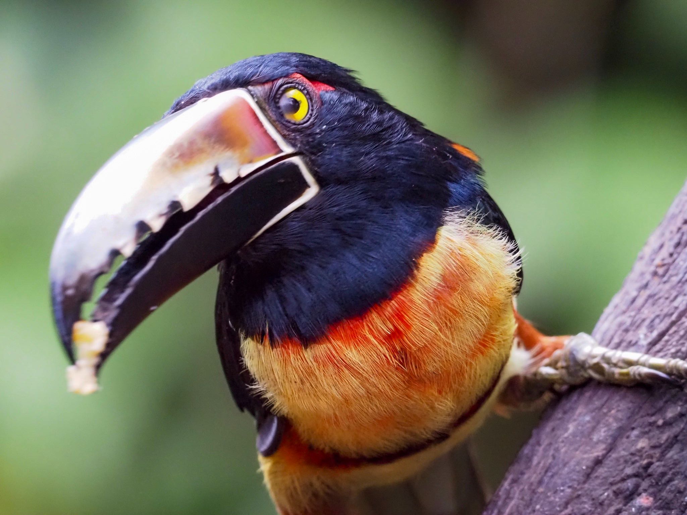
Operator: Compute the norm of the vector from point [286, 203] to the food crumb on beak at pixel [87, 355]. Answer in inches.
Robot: 2.8 in
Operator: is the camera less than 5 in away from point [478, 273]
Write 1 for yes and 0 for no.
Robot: 0
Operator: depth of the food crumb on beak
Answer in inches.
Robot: 10.3 in
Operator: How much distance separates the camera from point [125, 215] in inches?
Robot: 10.2 in
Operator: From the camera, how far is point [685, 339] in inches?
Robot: 11.9 in
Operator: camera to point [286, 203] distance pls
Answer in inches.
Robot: 11.3 in
